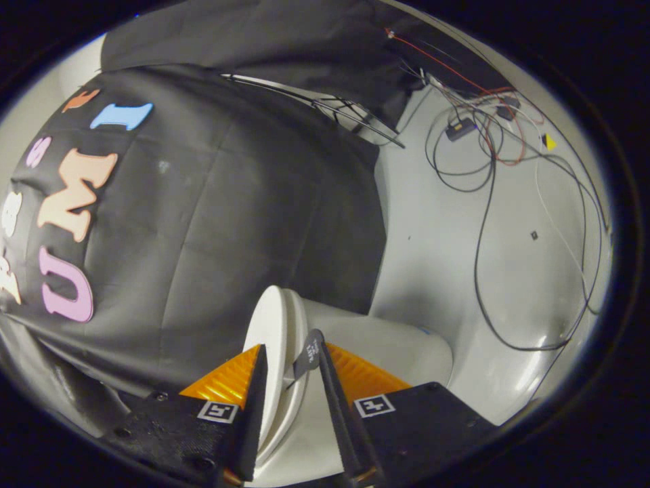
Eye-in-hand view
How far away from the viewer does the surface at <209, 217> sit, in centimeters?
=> Depth: 52.9 cm.
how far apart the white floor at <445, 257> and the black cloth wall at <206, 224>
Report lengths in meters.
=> 0.625 m or so.
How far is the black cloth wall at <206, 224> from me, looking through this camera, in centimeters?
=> Maybe 52.6 cm.
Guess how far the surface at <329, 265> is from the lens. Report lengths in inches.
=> 26.5 in from the camera.
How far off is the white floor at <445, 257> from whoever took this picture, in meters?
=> Approximately 0.478 m.
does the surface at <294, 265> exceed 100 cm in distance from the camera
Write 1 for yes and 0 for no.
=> 0
